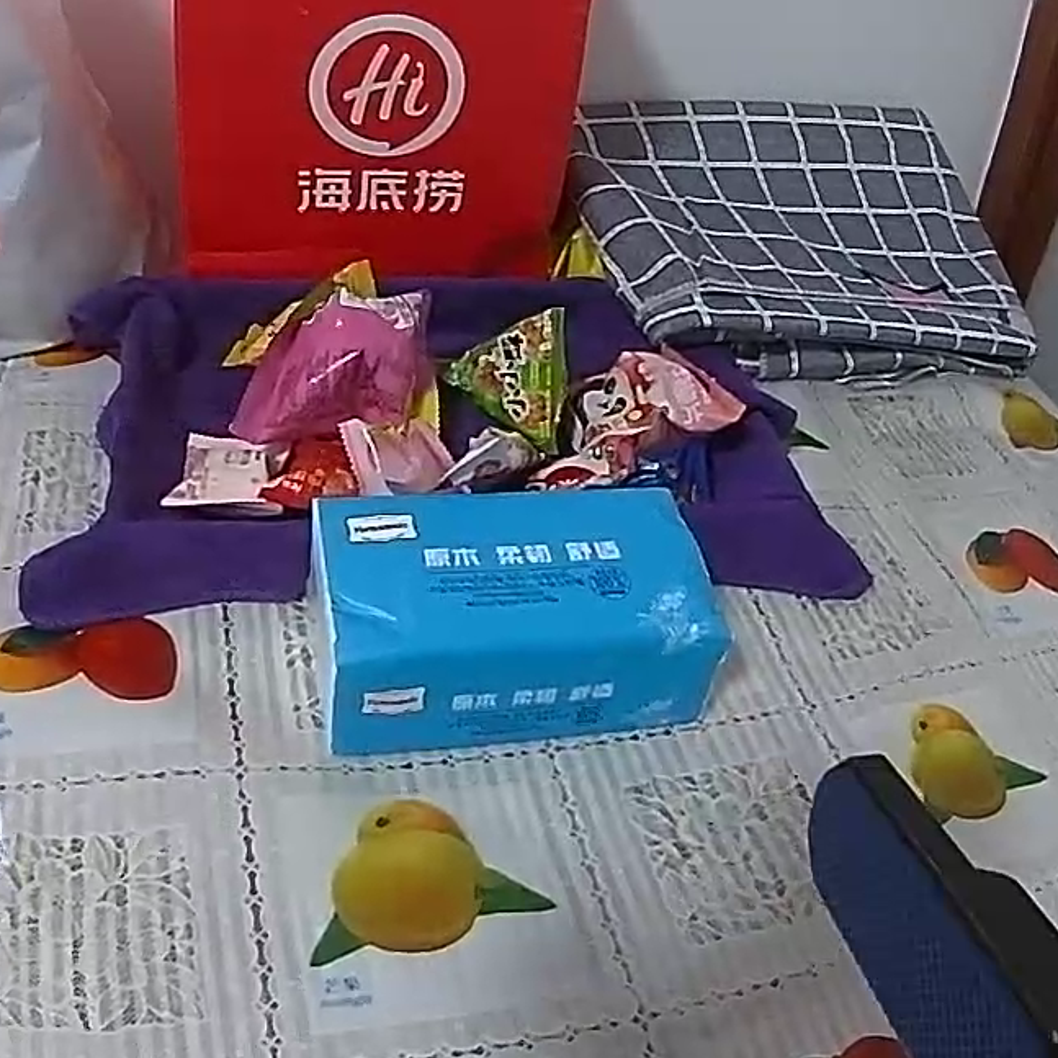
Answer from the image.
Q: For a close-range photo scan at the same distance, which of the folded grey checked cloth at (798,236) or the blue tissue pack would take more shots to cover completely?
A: the folded grey checked cloth
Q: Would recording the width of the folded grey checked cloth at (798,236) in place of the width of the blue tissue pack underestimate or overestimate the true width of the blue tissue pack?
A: overestimate
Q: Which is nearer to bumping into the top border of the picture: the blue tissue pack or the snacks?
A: the snacks
